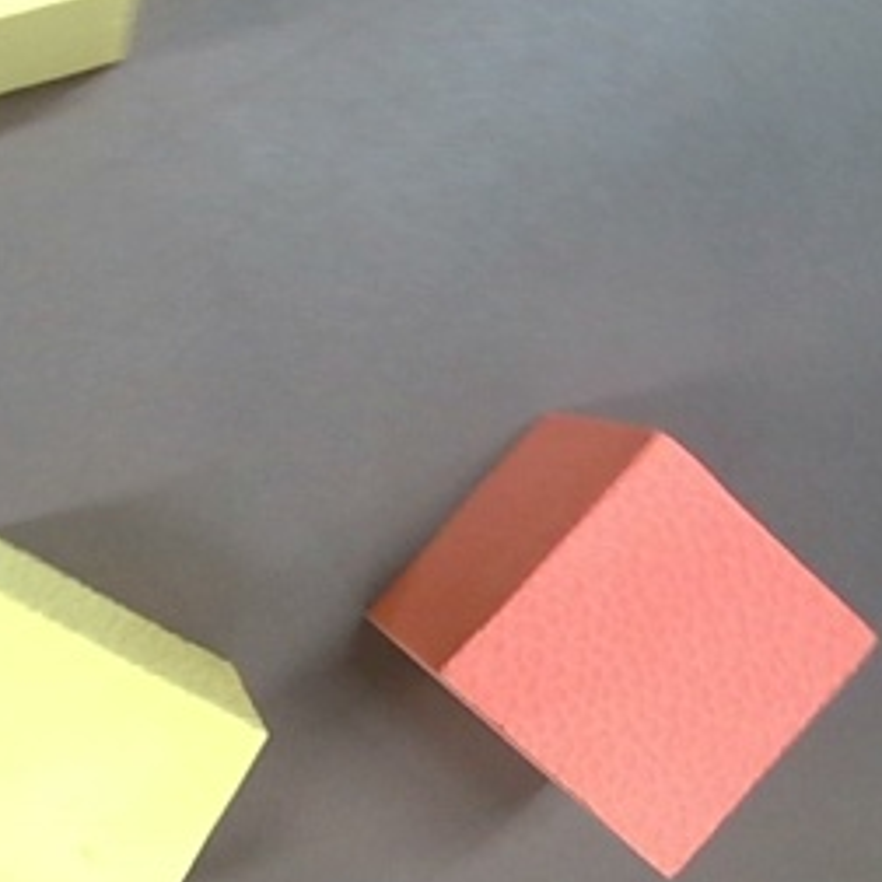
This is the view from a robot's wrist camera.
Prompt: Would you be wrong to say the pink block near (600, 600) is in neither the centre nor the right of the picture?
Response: yes

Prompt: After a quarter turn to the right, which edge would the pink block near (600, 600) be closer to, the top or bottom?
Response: bottom

